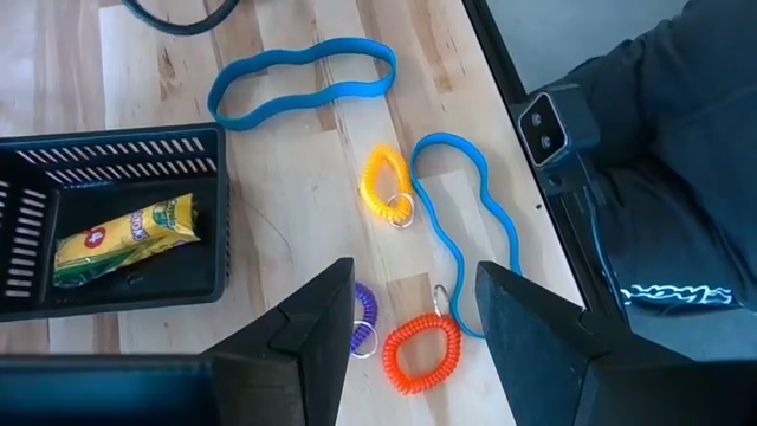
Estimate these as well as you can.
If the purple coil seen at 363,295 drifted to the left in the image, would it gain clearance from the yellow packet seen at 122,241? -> No
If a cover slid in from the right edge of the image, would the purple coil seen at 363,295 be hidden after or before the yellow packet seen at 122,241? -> Before
